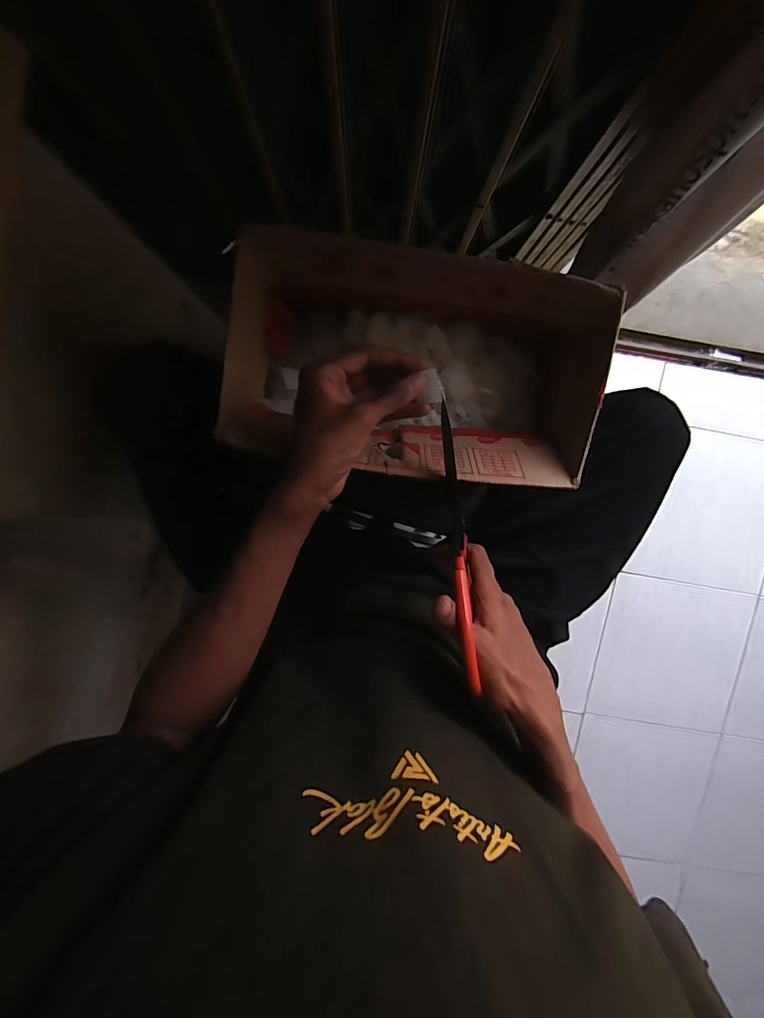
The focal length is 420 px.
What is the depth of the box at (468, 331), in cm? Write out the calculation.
Opposite edges: (227, 333), (605, 394)
Actual size ≈ 36.3 cm
Size in the image = √((605 − 227)² + (394 − 333)²) = 383 px
Distance from the camera = focal length × actual size / size in the image = 420 × 36.3 / 383 = 39.8 cm
